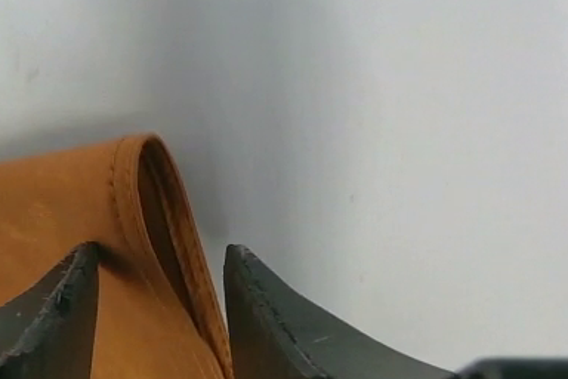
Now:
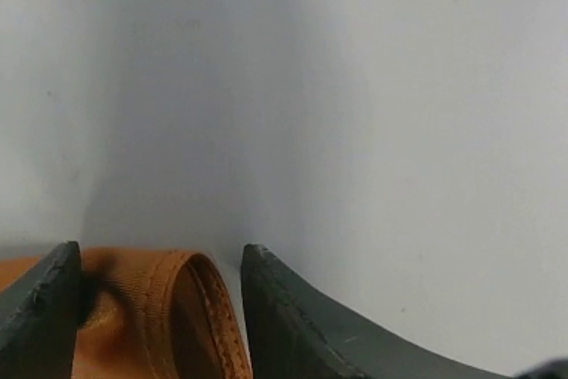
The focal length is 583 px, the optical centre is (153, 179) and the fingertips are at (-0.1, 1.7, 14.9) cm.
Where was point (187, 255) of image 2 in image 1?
[140, 140]
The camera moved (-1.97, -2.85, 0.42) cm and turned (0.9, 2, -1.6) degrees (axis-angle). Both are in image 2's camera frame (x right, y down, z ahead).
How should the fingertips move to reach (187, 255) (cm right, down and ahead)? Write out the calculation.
In image 1: (140, 140)
Lens distortion: small
Corrected for the turn = (140, 140) rotated by (-0.9, -2, 1.6) degrees = (121, 149)
Parallax in y = 149 - 255 = -106 px
Pixels from centre = 149 - 179 = -30 px
Depth = (focal length * move down - pixels from centre * move ahead) / parallax = (583 * (-2.85) - (-30) * 0.42) / (-106) = (-1661.55 - (-12.6)) / (-106) = -1648.95 / (-106) = 15.6 cm
Right of the camera = (x - centre x) * depth / focal length = (187 - 153) * 15.6 / 583 = 0.9 cm
Down from the camera = (y - centre y) * depth / focal length = (255 - 179) * 15.6 / 583 = 2.0 cm
From the fingertips = (right, down, depth) - fingertips = (0.9, 2.0, 15.6) - (-0.1, 1.7, 14.9) = (1.0, 0.3, 0.7) cm
Between the fingers? yes
